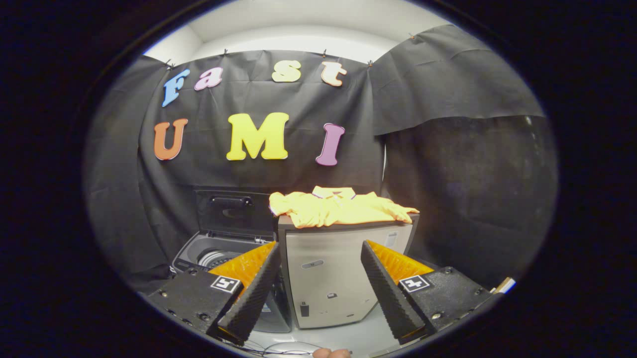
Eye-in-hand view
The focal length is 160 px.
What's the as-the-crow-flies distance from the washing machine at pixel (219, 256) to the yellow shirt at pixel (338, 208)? ~0.583 metres
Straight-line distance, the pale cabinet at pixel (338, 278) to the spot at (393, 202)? ~0.655 metres
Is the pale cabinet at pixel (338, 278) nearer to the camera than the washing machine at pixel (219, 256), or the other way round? The pale cabinet
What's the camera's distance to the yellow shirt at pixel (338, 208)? ~0.438 metres
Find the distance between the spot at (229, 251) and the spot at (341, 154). ~0.842 metres
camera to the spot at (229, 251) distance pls ~0.545 metres
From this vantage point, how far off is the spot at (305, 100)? ~0.838 metres
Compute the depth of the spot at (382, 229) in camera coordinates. ~0.359 metres
